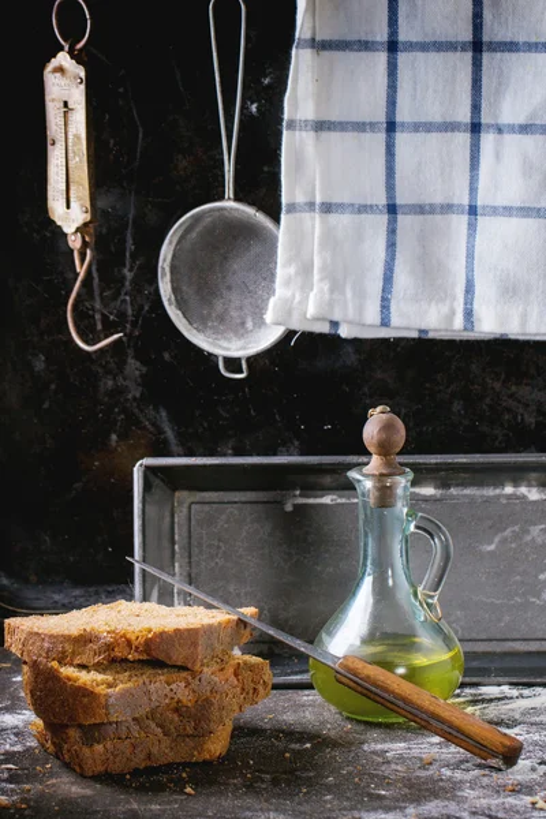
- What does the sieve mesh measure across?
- about 9.9 centimeters
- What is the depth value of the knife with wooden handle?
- about 89.5 centimeters
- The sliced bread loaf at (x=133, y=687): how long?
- about 12.8 centimeters
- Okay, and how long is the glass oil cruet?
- about 17.8 centimeters
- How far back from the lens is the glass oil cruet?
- about 98.1 centimeters
